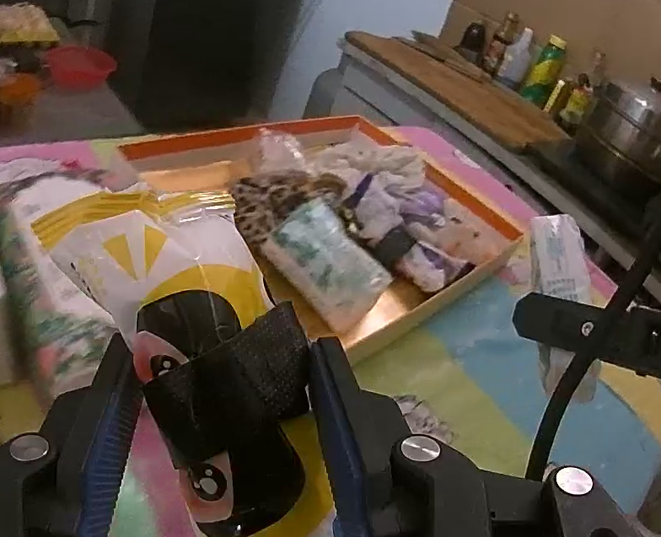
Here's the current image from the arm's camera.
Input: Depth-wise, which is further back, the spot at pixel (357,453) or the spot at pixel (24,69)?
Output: the spot at pixel (24,69)
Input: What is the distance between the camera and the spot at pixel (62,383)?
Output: 0.187 m
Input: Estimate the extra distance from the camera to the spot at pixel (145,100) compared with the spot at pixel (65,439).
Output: 1.853 m
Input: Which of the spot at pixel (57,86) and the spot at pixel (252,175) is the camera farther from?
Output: the spot at pixel (57,86)
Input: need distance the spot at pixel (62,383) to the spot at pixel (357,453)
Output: 0.154 m
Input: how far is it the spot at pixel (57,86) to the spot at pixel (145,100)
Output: 0.953 m
